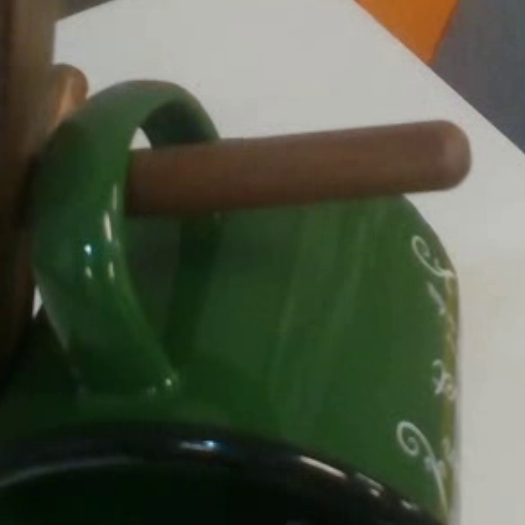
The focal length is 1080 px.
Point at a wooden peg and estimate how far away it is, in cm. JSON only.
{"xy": [405, 158], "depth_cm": 13.6}
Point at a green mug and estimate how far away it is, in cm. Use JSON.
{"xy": [232, 375], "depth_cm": 15.5}
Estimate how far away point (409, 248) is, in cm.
19.2
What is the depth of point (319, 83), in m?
0.585
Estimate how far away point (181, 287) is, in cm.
16.7
